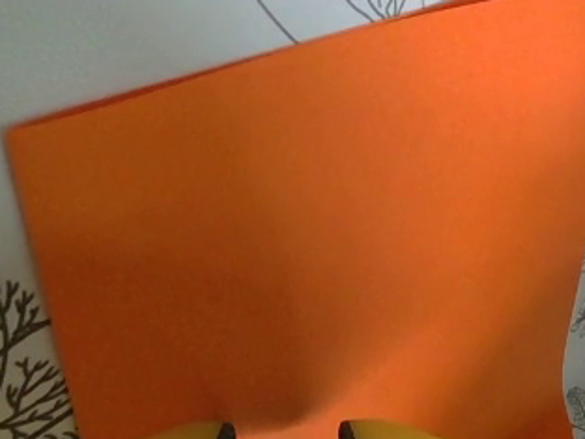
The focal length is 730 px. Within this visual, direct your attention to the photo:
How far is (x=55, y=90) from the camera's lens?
6.5cm

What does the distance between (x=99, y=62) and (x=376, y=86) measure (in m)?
0.036

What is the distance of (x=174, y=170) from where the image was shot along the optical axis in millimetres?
75

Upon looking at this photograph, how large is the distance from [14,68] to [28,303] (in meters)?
0.023

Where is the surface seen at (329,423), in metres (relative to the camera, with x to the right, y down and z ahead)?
(0.005, 0.029, 0.107)

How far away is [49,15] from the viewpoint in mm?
62

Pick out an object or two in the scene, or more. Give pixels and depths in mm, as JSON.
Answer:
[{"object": "paper", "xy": [322, 221], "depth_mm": 91}]

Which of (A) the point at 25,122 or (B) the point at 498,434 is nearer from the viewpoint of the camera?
(A) the point at 25,122

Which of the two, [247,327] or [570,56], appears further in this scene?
[570,56]

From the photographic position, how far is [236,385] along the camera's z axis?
0.092 meters

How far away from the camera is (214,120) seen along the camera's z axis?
3.00 inches

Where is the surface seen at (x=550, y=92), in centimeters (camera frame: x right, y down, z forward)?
(4.0, -2.0, 11.2)

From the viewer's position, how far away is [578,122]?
0.396ft

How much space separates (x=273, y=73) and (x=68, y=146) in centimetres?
2.4

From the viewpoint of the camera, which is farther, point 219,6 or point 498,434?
point 498,434

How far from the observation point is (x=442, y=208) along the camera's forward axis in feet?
0.345

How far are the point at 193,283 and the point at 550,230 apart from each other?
7.2 cm

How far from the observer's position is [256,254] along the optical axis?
8.6 centimetres
